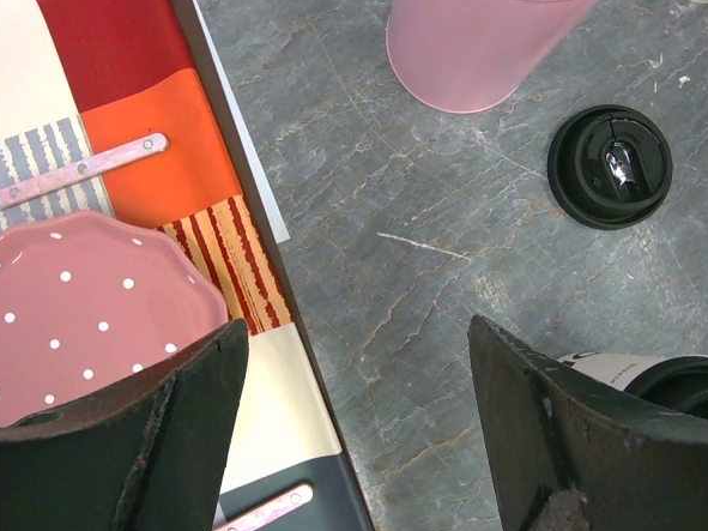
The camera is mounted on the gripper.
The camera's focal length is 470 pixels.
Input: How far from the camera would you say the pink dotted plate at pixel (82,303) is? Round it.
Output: approximately 31cm
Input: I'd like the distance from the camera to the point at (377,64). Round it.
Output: approximately 33cm
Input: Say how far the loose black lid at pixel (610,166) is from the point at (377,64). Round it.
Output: approximately 18cm
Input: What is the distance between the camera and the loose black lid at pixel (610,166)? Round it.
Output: approximately 32cm
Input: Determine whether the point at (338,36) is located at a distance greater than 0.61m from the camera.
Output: no
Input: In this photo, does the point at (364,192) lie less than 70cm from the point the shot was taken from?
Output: yes
